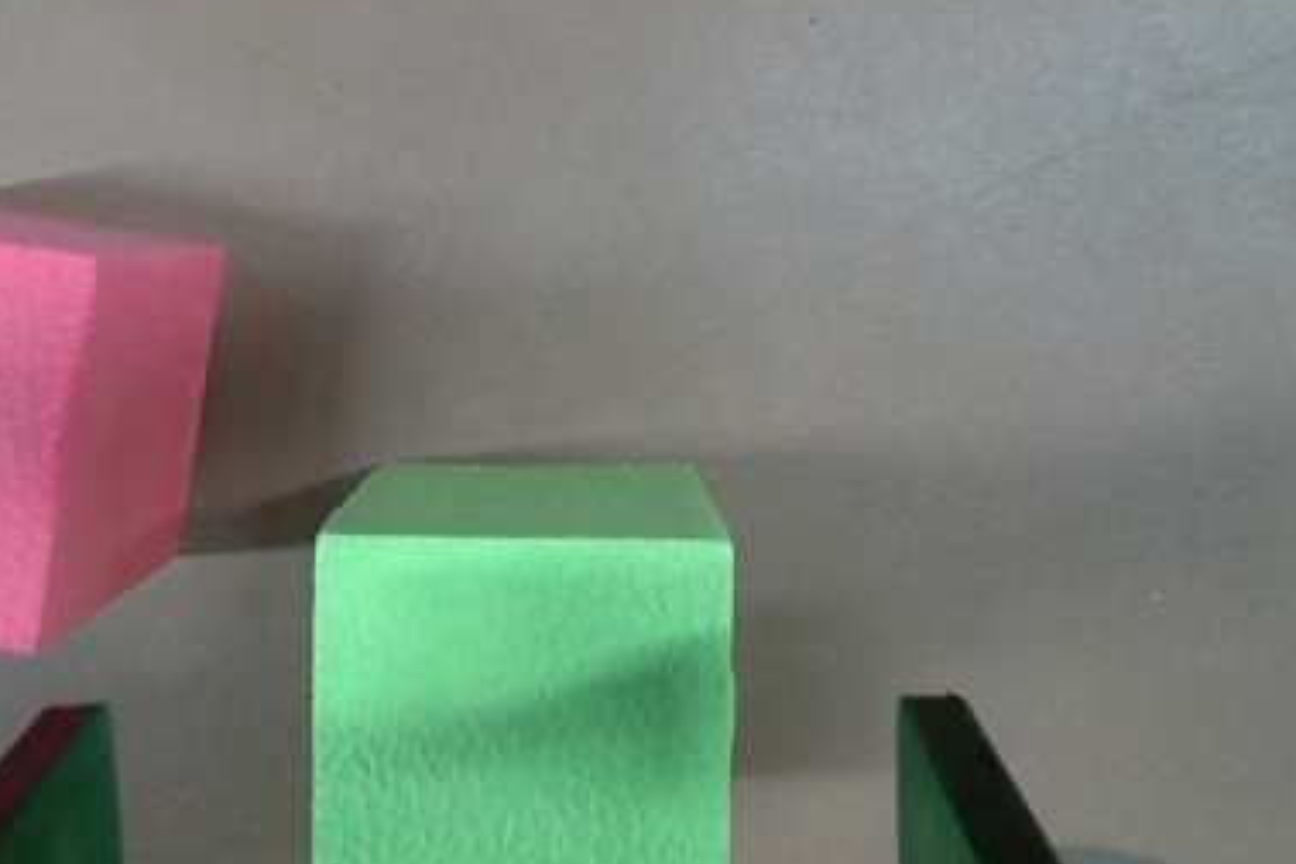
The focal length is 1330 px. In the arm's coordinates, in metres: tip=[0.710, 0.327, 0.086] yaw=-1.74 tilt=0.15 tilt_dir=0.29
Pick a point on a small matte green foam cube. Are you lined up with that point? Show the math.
Small matte green foam cube: at (516, 708)
Where the gripper would land: (533, 656)
Error right in the image ≈ -0.003 m
Error up in the image ≈ -0.008 m
Image right, in the arm's axes = (cos(yaw), sin(yaw)) = (cos(-1.74), sin(-1.74)) = (-0.168, -0.986)
Image up, in the arm's axes = (-sin(yaw), cos(yaw)) = (0.986, -0.168)
Move = error right × image right + error up × image up = -0.003 × (-0.168, -0.986) + (-0.008) × (0.986, -0.168) = (-0.007, 0.004) m
New position = tip + move = (0.710, 0.327) + (-0.007, 0.004) = (0.703, 0.331) m
Length of the move = √((-0.007)² + 0.004²) = 0.008 m
Lined up (within 0.02 m)? 0.008 < 0.02, so yes
